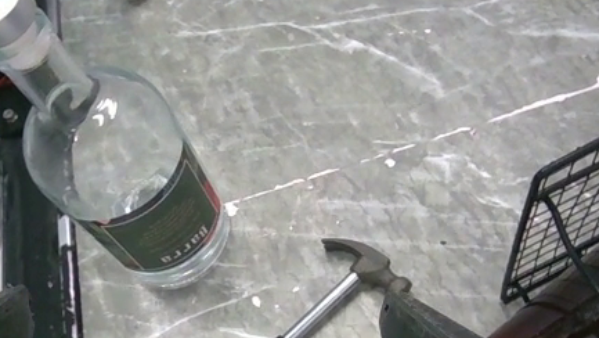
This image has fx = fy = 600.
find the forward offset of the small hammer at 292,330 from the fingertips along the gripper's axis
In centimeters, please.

12.5 cm more.

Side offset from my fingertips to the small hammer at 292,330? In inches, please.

Roughly 2.0 in right.

